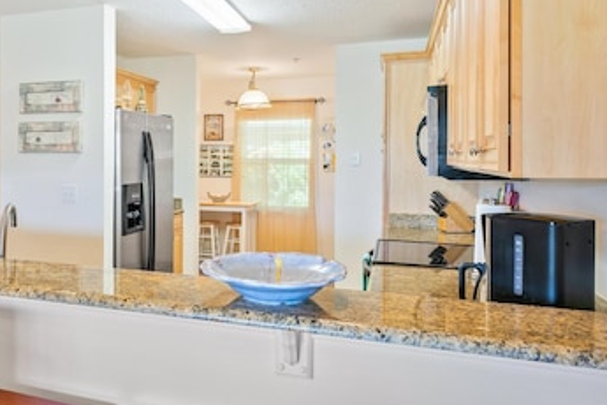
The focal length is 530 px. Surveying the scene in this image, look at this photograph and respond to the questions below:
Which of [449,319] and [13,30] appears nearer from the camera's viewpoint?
[449,319]

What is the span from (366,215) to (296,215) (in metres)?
2.10

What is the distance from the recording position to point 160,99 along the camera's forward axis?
5029 mm

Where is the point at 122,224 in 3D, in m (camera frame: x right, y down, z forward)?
(-1.27, 0.16, 3.57)

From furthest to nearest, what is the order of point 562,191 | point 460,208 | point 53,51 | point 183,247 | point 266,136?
point 266,136 > point 183,247 > point 460,208 > point 53,51 > point 562,191

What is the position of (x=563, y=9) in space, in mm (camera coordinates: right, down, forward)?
(553, -425, 1253)

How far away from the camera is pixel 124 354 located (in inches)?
54.1

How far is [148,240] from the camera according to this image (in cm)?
387

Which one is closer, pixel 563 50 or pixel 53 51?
pixel 563 50

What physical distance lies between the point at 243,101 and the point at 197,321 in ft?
14.9

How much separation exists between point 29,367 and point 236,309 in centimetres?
75

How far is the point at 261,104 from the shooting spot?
5.71 meters

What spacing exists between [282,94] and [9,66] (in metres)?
3.81

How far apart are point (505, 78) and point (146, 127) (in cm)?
296

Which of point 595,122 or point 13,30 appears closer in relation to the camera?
point 595,122

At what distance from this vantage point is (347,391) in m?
1.27

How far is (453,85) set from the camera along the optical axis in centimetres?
244

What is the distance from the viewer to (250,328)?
1304 mm

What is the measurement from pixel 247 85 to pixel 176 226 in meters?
2.76

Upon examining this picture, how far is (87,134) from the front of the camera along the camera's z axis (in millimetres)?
3393

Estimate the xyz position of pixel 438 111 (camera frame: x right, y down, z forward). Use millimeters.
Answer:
(632, -448, 2710)

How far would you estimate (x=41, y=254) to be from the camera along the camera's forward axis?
3.54m

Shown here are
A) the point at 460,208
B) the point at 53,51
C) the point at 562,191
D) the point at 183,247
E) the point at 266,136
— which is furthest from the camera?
the point at 266,136
